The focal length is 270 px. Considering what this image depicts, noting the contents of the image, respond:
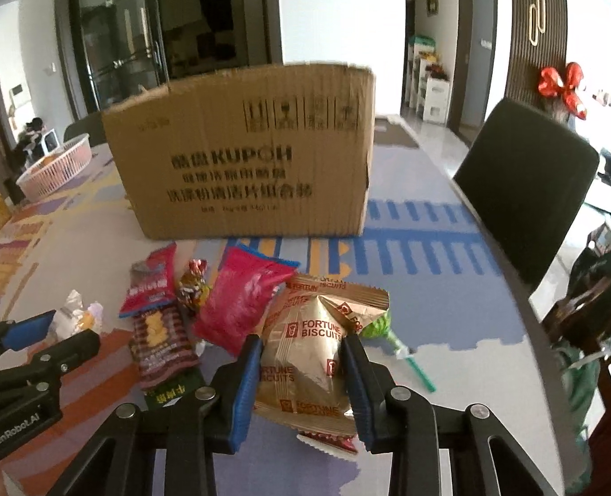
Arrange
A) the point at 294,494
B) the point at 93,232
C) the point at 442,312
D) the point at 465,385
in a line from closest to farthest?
1. the point at 294,494
2. the point at 465,385
3. the point at 442,312
4. the point at 93,232

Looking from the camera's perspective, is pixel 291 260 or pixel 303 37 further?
pixel 303 37

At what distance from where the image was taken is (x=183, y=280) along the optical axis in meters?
0.207

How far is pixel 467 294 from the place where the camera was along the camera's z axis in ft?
0.674

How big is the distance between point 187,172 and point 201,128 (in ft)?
0.142

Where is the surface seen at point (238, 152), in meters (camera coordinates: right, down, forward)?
(-0.052, -0.075, 0.201)

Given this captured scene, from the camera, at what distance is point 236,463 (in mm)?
120

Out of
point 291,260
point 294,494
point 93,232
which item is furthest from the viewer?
point 93,232

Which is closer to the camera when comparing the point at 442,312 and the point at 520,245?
the point at 442,312

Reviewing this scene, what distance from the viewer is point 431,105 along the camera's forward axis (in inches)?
112.60

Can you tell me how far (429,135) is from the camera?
264.1 cm

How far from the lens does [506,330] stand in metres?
0.175

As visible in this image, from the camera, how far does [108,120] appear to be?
173 millimetres

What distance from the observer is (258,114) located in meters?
0.180

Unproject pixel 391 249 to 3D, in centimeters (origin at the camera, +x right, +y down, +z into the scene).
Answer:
(8.1, 0.0, 24.9)

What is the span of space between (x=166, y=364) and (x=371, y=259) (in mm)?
186

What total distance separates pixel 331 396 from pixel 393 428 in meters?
0.034

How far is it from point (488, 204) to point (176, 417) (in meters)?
0.772

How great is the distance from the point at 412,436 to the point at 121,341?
0.224 metres

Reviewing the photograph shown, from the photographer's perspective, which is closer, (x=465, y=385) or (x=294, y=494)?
(x=294, y=494)

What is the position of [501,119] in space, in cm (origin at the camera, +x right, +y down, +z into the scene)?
(52.0, -35.3, 53.2)

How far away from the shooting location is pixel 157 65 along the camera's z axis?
1193 mm

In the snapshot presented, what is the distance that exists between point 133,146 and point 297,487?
27.9cm
